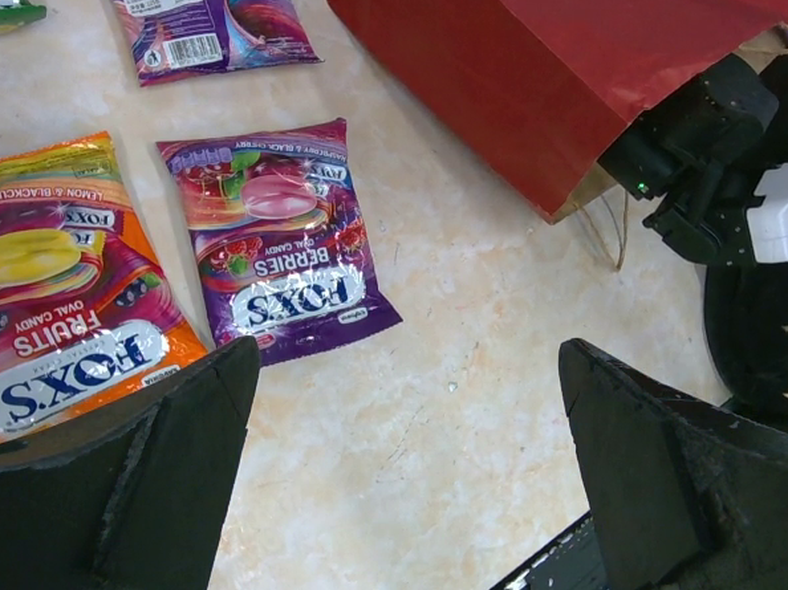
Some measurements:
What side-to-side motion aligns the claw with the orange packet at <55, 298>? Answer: left: 20.2 centimetres
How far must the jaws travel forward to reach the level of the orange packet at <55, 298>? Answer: 10.0 centimetres
